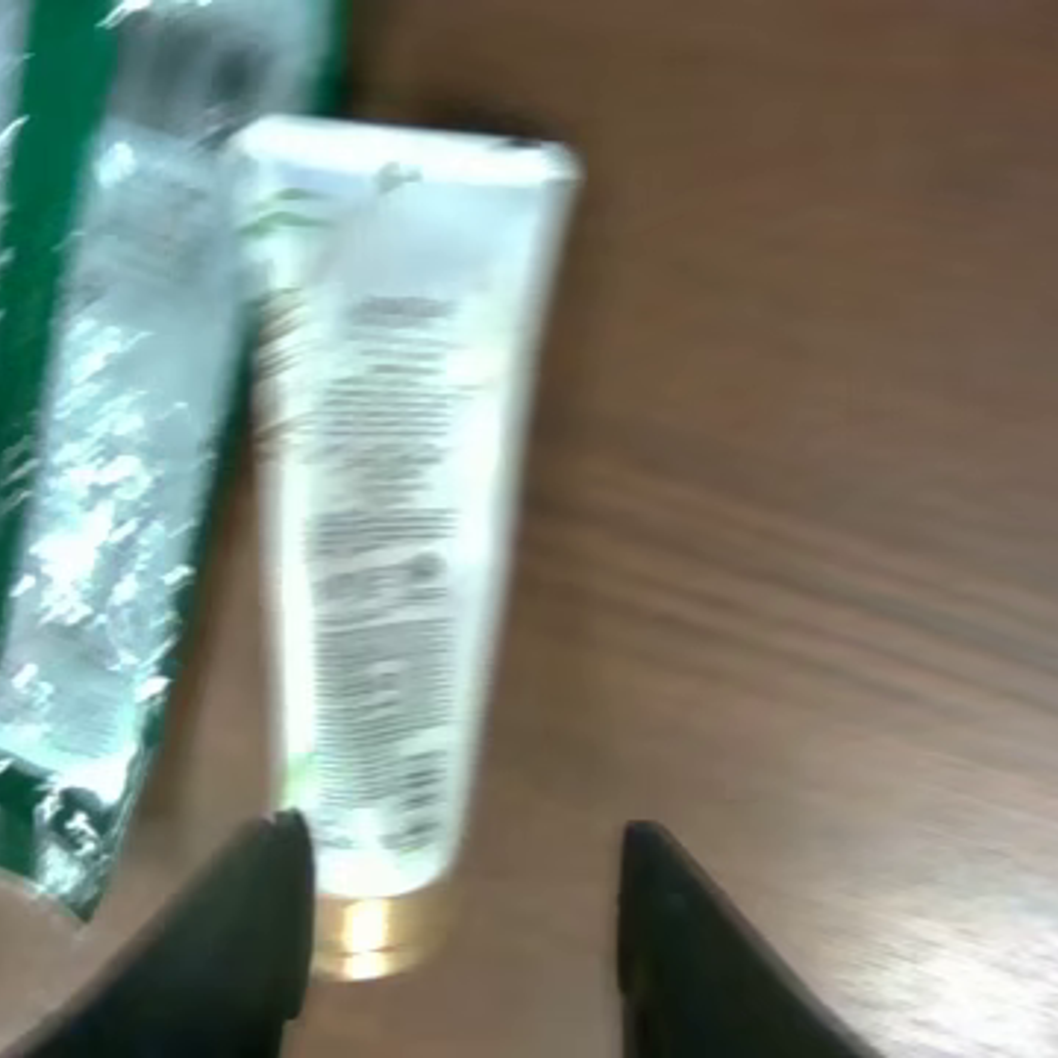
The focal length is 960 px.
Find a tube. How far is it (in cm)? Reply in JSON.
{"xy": [398, 218], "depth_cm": 21.6}
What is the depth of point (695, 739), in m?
0.26
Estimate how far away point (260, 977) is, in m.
0.08
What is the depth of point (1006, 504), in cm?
22.8
